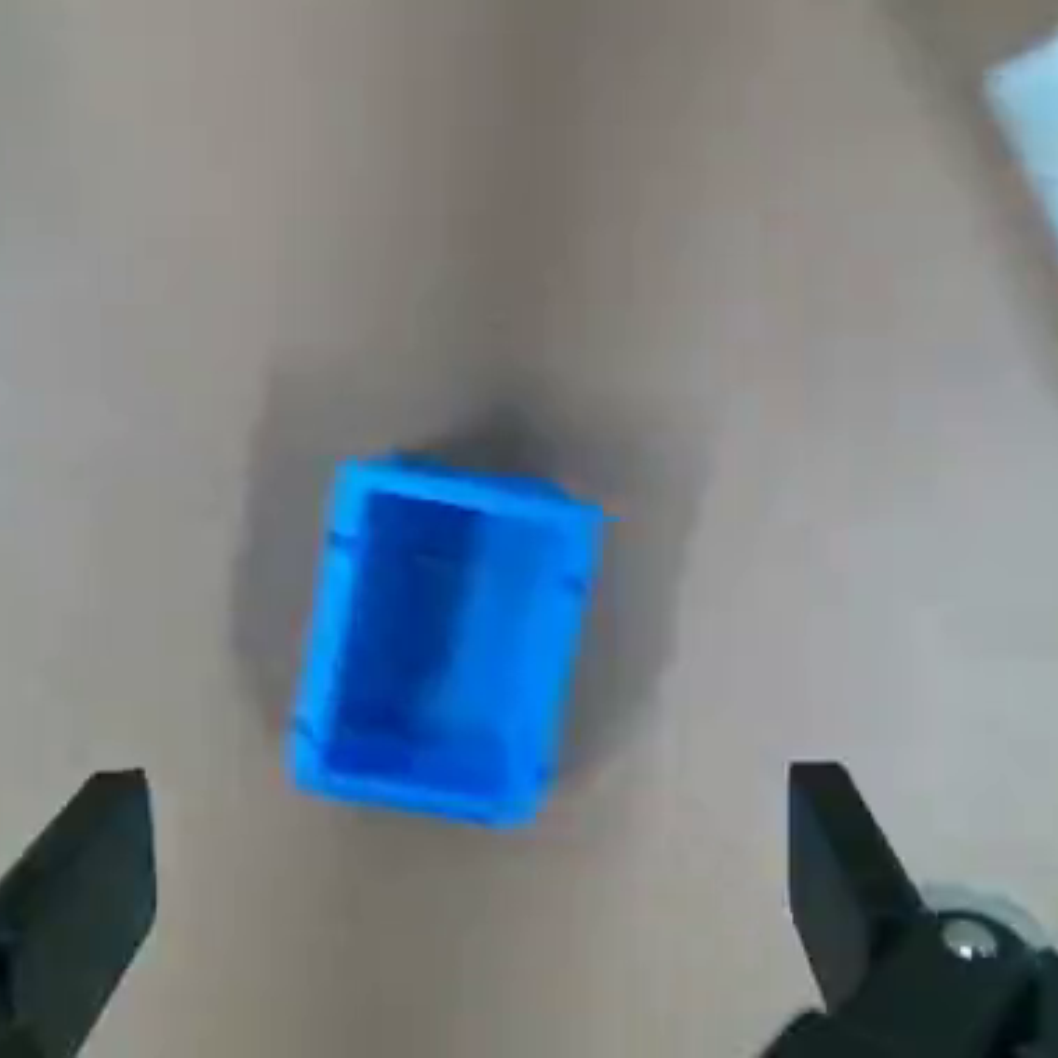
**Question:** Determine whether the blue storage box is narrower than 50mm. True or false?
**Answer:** false

